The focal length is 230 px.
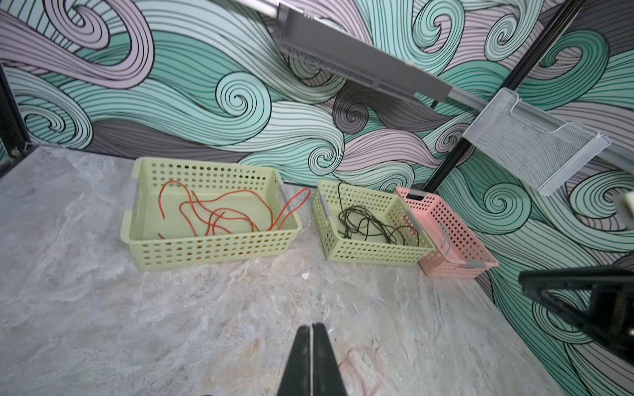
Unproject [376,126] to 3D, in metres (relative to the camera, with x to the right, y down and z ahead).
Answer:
(0.188, -0.212, 0.737)

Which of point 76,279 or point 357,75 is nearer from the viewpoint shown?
point 76,279

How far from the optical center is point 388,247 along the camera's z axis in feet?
1.792

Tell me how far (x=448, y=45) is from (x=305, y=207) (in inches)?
22.11

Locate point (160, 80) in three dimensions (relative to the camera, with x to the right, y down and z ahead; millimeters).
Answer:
(-353, -247, 510)

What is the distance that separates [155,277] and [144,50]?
43.2 cm

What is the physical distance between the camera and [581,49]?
0.618 meters

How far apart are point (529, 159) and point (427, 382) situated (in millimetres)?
570

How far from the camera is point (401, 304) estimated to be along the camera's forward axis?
1.725 feet

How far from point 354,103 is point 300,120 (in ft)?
0.533

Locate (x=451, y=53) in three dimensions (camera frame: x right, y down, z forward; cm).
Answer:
(36.6, -36.9, 64.6)

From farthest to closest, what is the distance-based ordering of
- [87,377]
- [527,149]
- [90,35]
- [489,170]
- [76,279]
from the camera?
[489,170], [527,149], [90,35], [76,279], [87,377]

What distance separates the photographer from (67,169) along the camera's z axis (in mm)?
463

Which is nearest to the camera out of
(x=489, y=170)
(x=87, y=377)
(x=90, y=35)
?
(x=87, y=377)

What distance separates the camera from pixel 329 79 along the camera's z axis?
0.610m

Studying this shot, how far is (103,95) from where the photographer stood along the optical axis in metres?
0.495

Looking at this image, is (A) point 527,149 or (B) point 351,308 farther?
(A) point 527,149

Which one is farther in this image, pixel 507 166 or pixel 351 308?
pixel 507 166

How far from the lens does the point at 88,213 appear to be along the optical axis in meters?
0.410

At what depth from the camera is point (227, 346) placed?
0.340 m

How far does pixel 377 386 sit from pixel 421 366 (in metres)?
0.113

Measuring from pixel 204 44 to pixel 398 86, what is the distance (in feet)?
1.393

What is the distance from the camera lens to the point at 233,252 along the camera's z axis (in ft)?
1.410
